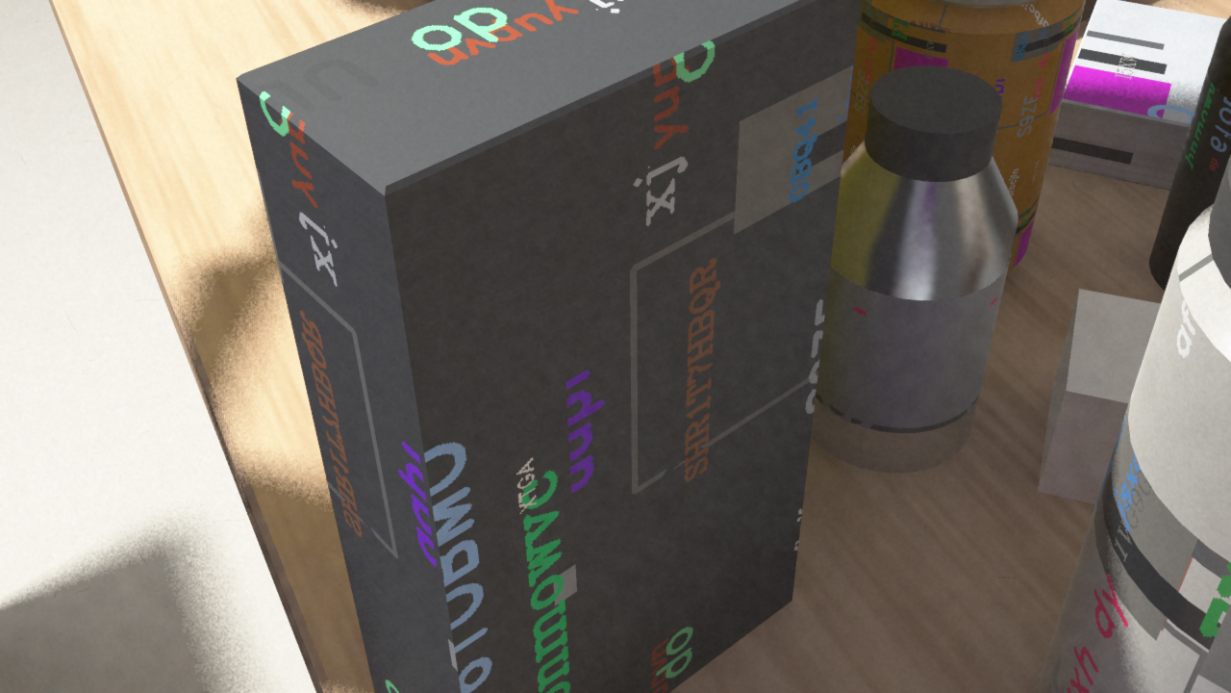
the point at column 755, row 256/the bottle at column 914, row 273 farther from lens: bottle at column 914, row 273
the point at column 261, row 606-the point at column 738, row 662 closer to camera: point at column 738, row 662
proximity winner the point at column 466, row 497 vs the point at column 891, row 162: point at column 466, row 497
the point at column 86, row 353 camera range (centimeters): 158.4
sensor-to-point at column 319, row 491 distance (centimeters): 36.0
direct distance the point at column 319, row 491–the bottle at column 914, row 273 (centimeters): 16.4
